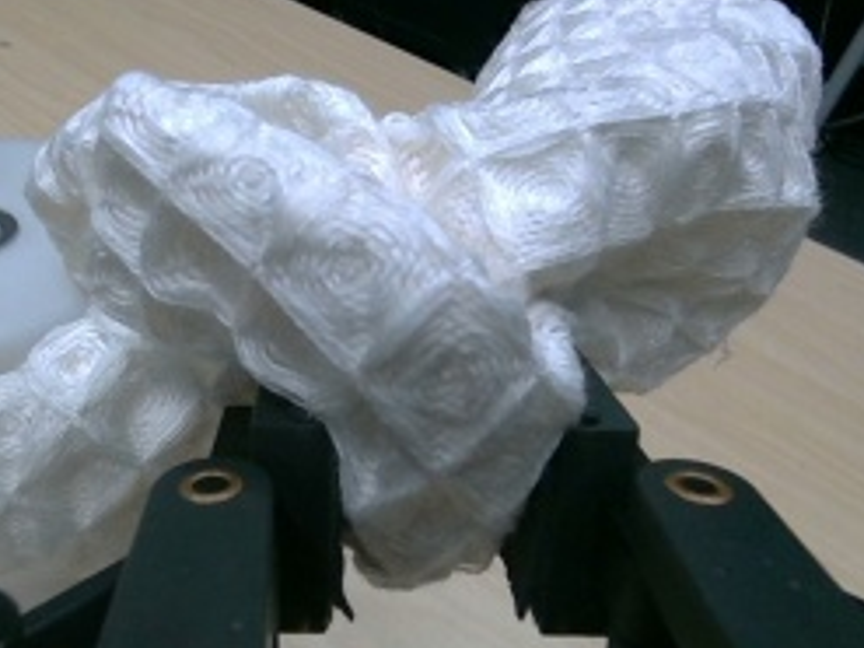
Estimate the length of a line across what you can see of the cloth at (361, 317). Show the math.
Real span ≈ 5.7 cm
Endpoints: (306, 77), (422, 582)
Apparent span = √((422 − 306)² + (582 − 77)²) = 518 px
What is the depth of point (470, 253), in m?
0.073
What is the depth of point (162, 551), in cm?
6.2
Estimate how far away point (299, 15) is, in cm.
58.2
